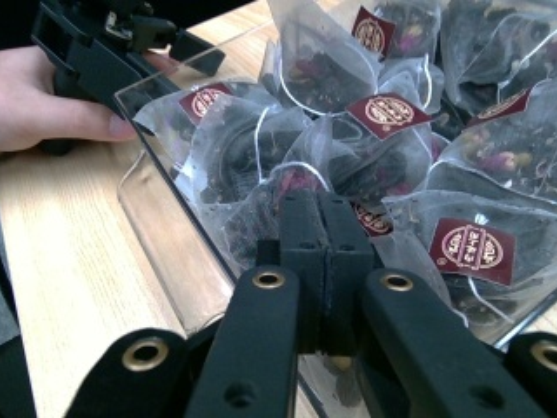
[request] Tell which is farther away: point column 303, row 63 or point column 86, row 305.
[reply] point column 86, row 305
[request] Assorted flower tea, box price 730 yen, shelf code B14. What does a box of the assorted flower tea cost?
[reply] 730 yen
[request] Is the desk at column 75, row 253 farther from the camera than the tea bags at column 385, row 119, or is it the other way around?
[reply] the desk
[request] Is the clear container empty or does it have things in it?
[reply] It is full of mesh tea bags.
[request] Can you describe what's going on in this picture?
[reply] A black gripper reaches over a clear plastic container filled with mesh tea bags that have dark red tags. The container sits on a light wooden surface. At the upper left, a hand is next to another black mechanical device.
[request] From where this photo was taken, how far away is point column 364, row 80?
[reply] 13.1 cm
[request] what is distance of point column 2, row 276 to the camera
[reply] 39.7 cm
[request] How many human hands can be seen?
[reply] One hand is visible.
